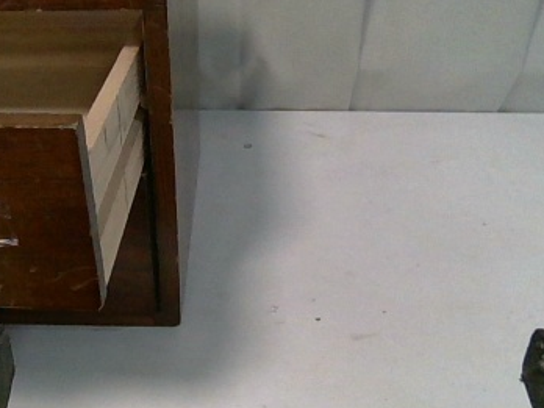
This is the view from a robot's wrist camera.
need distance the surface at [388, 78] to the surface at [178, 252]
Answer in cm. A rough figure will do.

Just about 38 centimeters.

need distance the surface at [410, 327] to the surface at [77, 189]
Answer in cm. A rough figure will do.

Just about 27 centimeters.

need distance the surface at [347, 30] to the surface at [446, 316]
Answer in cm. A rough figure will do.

Just about 32 centimeters.

